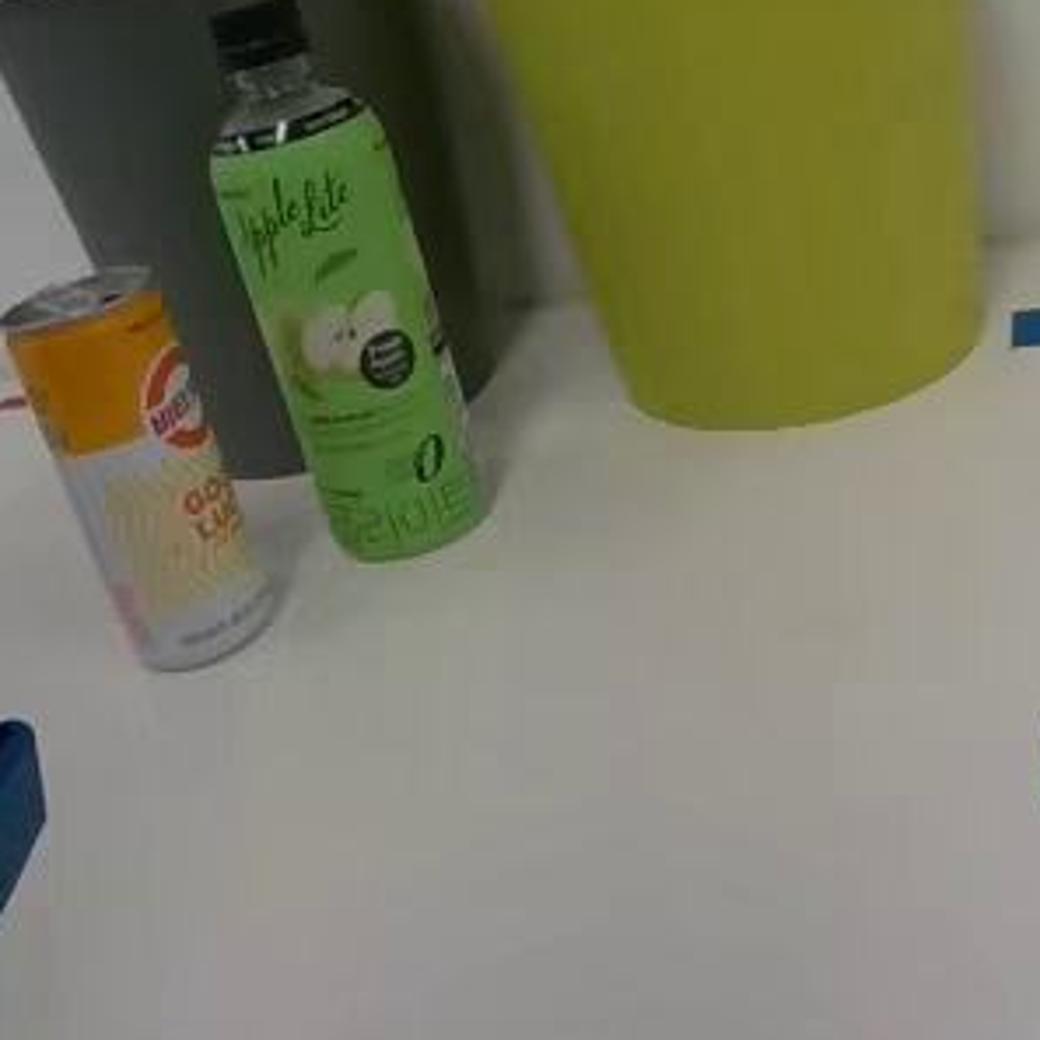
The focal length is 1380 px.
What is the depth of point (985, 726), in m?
0.352
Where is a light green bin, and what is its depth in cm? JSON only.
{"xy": [744, 96], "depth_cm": 47.9}
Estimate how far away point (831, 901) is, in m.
0.312
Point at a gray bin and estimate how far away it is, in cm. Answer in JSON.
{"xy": [113, 96], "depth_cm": 52.8}
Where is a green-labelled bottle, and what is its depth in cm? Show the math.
Pixel: (344, 285)
Edge pixels: (268, 63), (419, 555)
Span in the image = √((419 − 268)² + (555 − 63)²) = 515 px
Actual span ≈ 18.6 cm
Depth = focal length × actual span ÷ span in the image = 1380 × 18.6 ÷ 515 = 49.8 cm
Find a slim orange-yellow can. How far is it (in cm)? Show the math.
Pixel: (141, 460)
Edge pixels: (67, 284), (212, 660)
Span in the image = √((212 − 67)² + (660 − 284)²) = 403 px
Actual span ≈ 13.8 cm
Depth = focal length × actual span ÷ span in the image = 1380 × 13.8 ÷ 403 = 47.3 cm
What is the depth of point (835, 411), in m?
0.534
